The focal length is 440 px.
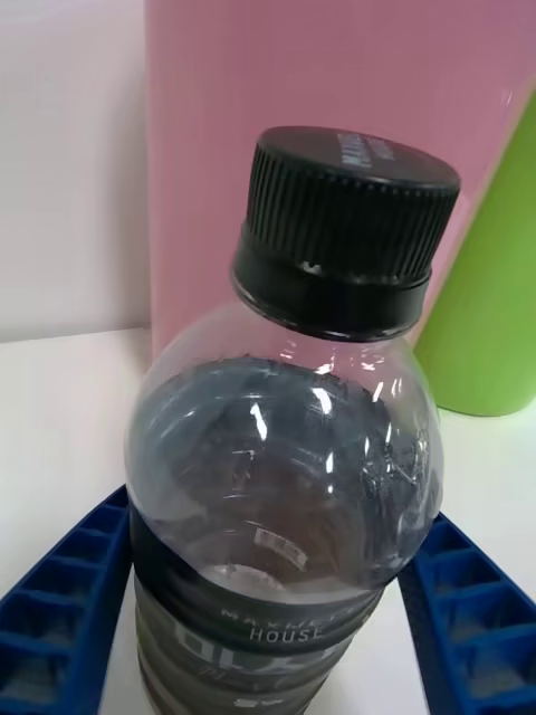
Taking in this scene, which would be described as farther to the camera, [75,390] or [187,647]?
[75,390]

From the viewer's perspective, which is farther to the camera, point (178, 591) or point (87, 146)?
point (87, 146)

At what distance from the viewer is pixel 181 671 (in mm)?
109

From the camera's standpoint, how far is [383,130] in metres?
0.131

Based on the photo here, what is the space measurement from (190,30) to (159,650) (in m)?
0.175

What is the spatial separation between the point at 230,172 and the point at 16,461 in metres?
0.183

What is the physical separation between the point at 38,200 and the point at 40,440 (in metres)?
0.139

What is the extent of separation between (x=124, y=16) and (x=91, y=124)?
0.055m

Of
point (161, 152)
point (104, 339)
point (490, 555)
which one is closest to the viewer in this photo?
point (161, 152)

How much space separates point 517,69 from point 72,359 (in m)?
0.278

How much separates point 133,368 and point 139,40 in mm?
188

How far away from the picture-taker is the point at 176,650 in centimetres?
10.4

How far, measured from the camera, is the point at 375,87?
0.123 metres

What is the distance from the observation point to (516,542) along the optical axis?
228 millimetres

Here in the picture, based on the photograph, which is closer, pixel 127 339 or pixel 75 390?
pixel 75 390

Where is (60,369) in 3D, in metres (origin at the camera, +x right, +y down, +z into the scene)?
(-0.134, 0.006, 0.286)

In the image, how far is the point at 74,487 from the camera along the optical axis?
219 millimetres

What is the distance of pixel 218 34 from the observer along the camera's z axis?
124mm

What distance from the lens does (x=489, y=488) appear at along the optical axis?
256mm

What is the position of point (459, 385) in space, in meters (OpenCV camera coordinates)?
(0.129, 0.017, 0.291)

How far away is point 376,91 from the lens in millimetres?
123

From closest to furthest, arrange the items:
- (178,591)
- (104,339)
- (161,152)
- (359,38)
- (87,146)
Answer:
(178,591)
(359,38)
(161,152)
(87,146)
(104,339)

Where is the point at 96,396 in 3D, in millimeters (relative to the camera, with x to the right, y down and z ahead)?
(-105, 22, 271)
